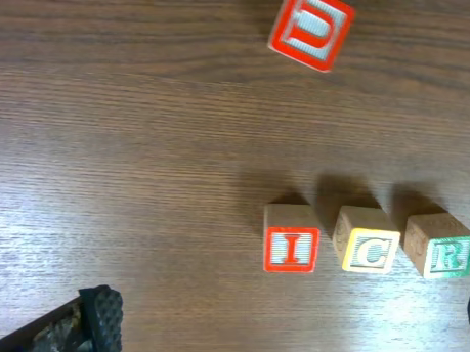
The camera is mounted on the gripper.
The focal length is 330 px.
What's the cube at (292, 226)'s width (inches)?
1.2
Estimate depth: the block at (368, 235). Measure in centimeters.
19.3
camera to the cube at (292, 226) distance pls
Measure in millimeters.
188
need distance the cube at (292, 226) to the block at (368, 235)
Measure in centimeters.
4.5
